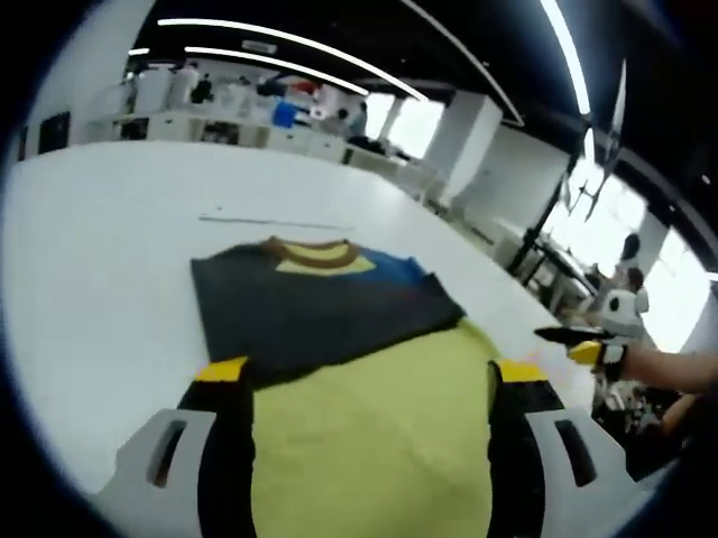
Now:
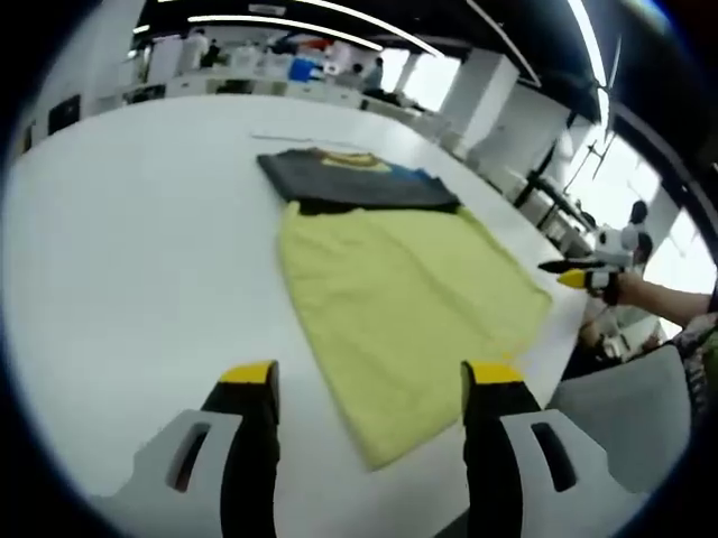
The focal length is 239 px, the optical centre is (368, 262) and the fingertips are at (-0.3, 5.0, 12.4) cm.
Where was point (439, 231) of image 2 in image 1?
[434, 363]
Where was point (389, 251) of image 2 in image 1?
[366, 433]
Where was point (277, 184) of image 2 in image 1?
[206, 327]
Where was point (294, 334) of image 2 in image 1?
out of view
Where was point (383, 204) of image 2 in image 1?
[360, 349]
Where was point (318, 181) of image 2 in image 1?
[267, 315]
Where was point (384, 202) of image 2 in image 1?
[361, 343]
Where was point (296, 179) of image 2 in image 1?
[233, 315]
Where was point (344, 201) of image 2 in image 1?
[303, 360]
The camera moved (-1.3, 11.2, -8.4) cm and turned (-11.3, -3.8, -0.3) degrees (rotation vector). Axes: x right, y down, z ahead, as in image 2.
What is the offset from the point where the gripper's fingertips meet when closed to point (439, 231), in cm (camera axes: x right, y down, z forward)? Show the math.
In image 1: (434, 363)
Lens distortion: too large to triangulate
Depth by eye ≈ 32.0 cm
Right of the camera ≈ 9.8 cm
Down from the camera ≈ -4.4 cm
Offset = (right, down, depth) − fingertips = (9.8, -4.4, 32.0) − (-0.3, 5.0, 12.4) = (10.1, -9.4, 19.6) cm
Would the fingertips close on that exact spot? no
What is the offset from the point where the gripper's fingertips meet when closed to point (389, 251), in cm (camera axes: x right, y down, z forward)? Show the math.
In image 1: (366, 433)
Lens distortion: too large to triangulate
Depth by eye ≈ 24.6 cm
Right of the camera = (x − centre x) × depth ÷ focal length = (389 − 368) × 24.6 ÷ 239 = 2.2 cm
Down from the camera = (y − centre y) × depth ÷ focal length = (251 − 262) × 24.6 ÷ 239 = -1.1 cm
Offset = (right, down, depth) − fingertips = (2.2, -1.1, 24.6) − (-0.3, 5.0, 12.4) = (2.5, -6.1, 12.2) cm
Would the fingertips close on that exact spot? no
